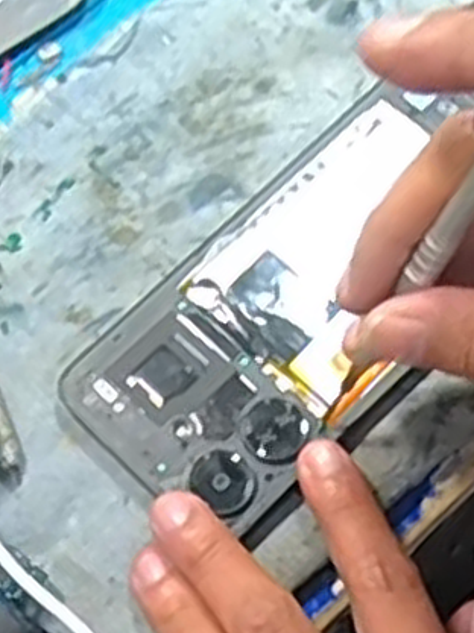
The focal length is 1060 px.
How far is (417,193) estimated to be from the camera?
249mm

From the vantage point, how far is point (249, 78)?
37.9cm

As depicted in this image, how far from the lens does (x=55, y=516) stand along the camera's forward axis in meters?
0.317

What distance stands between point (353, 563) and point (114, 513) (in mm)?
75

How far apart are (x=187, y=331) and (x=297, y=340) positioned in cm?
3.4

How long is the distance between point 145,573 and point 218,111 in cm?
16.3

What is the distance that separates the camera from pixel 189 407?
323 mm

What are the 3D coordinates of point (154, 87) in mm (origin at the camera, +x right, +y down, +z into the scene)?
(-29, -79, 380)

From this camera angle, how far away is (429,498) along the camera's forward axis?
323 millimetres

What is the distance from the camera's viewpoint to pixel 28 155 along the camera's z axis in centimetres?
37.2

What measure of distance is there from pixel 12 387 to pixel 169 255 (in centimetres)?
6.7

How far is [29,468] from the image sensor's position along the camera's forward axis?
32.6 centimetres

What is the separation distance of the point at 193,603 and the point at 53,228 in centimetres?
13.8

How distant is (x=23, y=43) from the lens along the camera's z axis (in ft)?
1.269

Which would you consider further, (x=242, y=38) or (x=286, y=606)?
(x=242, y=38)

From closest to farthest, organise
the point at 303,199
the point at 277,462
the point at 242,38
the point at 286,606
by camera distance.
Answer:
the point at 286,606 < the point at 277,462 < the point at 303,199 < the point at 242,38

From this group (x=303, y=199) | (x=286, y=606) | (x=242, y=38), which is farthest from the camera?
(x=242, y=38)

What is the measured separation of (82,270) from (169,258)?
2.9 centimetres

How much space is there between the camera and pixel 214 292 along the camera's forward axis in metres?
0.339

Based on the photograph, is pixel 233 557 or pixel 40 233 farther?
pixel 40 233

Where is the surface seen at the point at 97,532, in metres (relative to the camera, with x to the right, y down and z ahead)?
(-0.042, 0.065, 0.315)

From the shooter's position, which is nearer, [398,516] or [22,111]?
[398,516]

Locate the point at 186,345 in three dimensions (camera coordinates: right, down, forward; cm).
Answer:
(-1.6, 0.9, 33.3)
